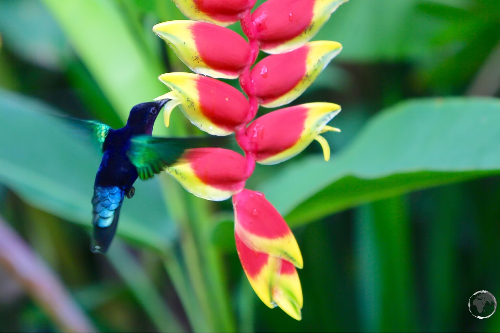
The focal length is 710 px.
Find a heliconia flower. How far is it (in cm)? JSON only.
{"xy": [290, 131], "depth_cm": 45.1}
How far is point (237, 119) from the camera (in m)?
0.447
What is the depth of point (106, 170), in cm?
50.9
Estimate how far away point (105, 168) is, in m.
0.509
